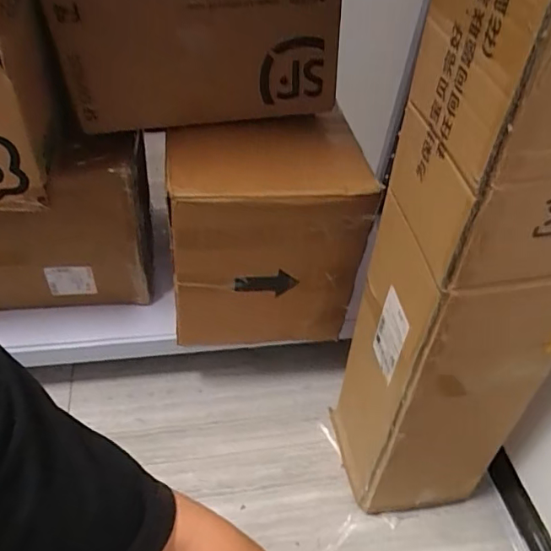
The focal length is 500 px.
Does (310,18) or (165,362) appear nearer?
(310,18)

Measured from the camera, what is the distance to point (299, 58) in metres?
0.742

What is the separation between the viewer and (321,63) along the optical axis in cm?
74.1

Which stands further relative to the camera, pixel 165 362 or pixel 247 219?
pixel 165 362

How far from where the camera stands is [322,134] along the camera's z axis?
2.692 feet

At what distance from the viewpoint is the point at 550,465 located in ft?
2.583

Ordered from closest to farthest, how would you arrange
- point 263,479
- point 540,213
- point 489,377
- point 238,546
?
1. point 238,546
2. point 540,213
3. point 489,377
4. point 263,479

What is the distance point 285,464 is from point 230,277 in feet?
1.258

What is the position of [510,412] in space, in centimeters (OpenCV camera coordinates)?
(32.6, 18.9, 69.2)

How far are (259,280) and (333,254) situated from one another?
0.125 metres

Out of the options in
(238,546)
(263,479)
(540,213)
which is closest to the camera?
(238,546)

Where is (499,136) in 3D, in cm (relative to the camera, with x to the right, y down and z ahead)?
(17.4, -10.8, 39.4)

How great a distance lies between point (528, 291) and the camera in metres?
0.527

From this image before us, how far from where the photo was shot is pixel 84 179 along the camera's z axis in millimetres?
731

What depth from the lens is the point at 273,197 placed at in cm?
70.6

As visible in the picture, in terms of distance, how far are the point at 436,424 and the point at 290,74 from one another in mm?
554

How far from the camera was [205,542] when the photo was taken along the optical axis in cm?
34.5

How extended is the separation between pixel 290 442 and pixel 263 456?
58mm

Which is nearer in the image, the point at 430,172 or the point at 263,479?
the point at 430,172

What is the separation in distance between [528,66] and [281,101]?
19.39 inches

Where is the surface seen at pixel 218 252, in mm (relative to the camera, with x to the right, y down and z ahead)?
(-86, -34, 758)

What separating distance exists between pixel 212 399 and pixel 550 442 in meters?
0.600

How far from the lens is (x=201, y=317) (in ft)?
2.833
